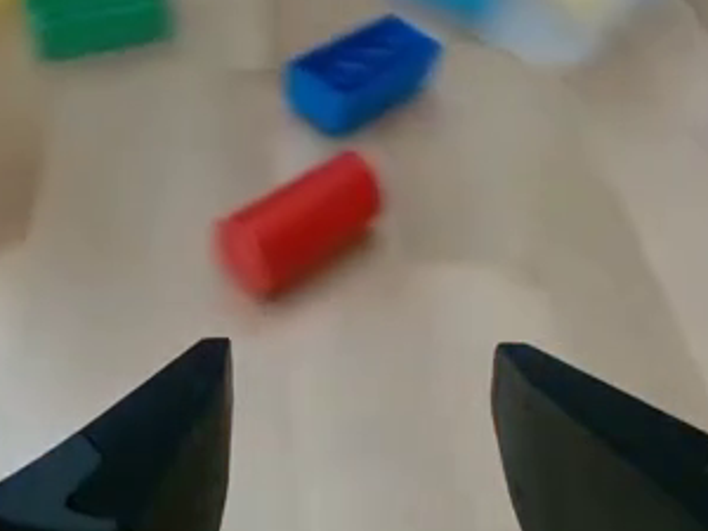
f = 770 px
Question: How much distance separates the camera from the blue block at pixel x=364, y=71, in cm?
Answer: 32.2

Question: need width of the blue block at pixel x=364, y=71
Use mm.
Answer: 37

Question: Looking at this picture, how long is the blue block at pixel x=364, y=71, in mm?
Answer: 71

